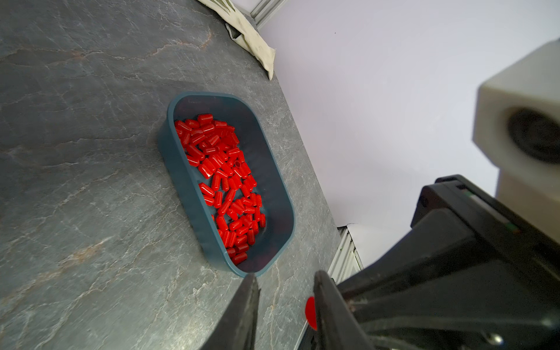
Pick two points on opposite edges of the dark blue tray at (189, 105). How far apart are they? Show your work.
Actual size ~ 16.3 cm
Edges: (181, 201), (274, 161)
Size in the image = sqrt((274 - 181)**2 + (201 - 161)**2) = 101 px
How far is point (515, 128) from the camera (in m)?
0.06
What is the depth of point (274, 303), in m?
0.35
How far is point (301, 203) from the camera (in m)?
0.51
